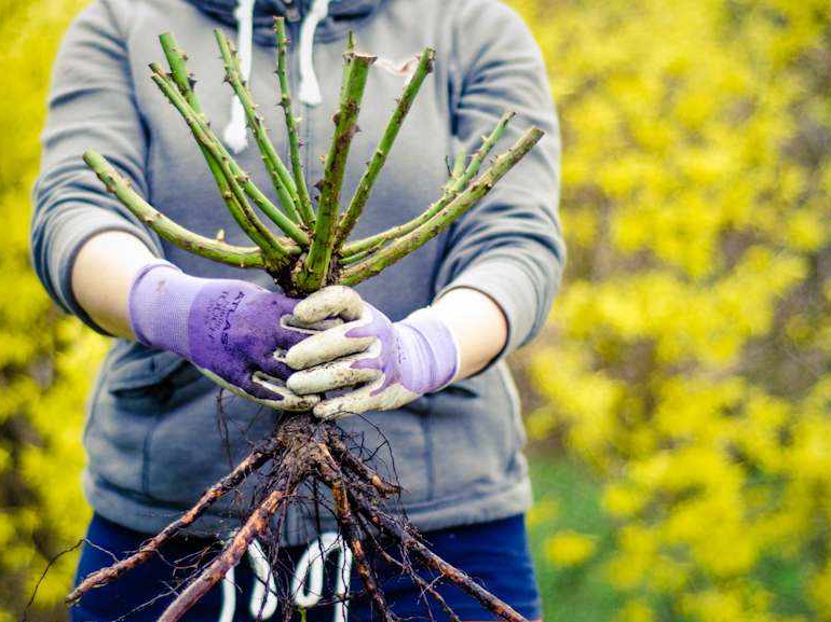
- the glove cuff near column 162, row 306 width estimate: 0.073 metres
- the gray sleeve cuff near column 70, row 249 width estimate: 0.099 metres
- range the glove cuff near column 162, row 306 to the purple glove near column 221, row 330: 0.062 metres
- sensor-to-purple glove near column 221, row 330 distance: 0.611 metres
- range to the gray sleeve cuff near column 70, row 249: 0.672 metres
